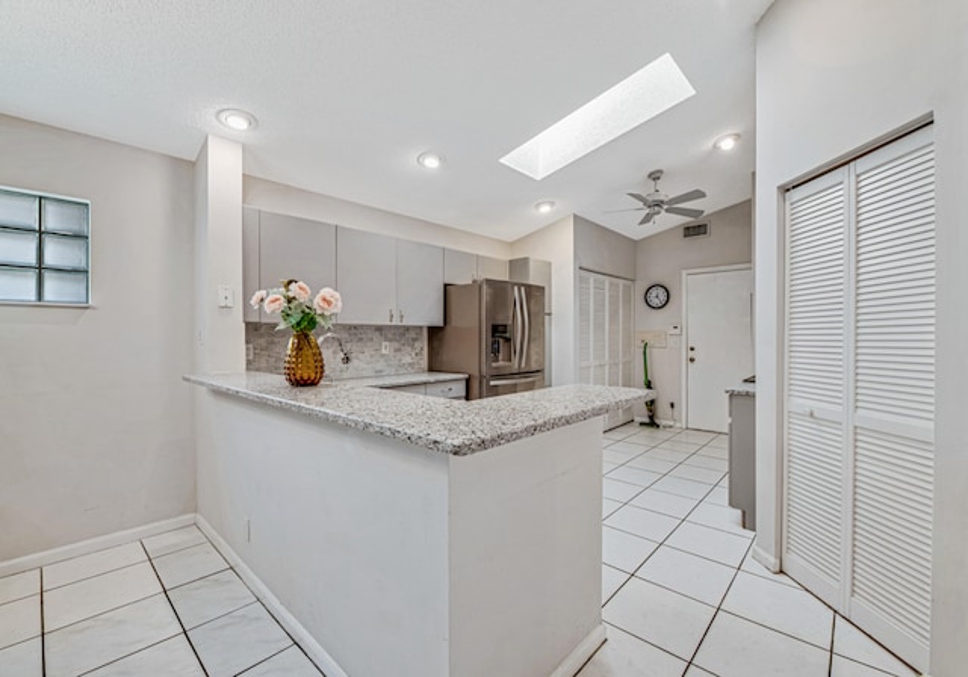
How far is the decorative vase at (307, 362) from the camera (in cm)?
194.5
